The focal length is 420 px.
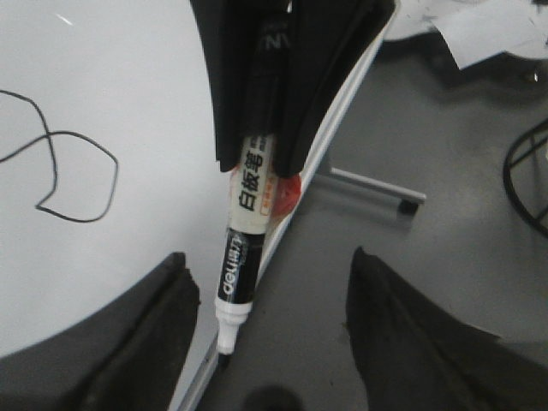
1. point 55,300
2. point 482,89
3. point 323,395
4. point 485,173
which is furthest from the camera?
point 482,89

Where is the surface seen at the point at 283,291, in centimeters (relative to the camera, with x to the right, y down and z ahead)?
(2.5, 29.3, 117.1)

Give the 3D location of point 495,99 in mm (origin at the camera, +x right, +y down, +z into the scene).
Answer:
(843, -332, 1618)

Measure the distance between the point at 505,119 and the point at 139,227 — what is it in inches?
61.32

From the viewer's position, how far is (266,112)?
0.134m

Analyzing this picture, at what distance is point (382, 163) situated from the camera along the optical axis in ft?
4.973

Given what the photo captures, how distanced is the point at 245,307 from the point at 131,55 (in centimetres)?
27.6

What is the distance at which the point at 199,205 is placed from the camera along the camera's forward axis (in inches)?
15.89

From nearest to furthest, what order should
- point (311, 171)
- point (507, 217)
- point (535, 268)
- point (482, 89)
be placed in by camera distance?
point (311, 171) → point (535, 268) → point (507, 217) → point (482, 89)

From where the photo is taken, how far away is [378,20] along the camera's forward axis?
0.133 metres

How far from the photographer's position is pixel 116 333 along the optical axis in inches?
2.97

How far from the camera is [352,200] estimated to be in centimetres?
135.3

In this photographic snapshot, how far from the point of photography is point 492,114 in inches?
62.09

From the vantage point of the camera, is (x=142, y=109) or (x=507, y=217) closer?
(x=142, y=109)

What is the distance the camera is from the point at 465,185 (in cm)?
137.8

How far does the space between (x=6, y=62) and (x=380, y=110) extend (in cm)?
151.7

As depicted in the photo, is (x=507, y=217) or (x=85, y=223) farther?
(x=507, y=217)

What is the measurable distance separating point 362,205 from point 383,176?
0.636 ft

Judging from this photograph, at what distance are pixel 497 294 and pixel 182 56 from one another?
107.6cm

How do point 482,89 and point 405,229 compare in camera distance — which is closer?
point 405,229

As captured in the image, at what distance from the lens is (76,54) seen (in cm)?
32.8

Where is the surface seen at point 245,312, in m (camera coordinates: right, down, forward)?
(-0.011, 0.047, 0.156)

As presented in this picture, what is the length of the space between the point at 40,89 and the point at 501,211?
4.269 feet
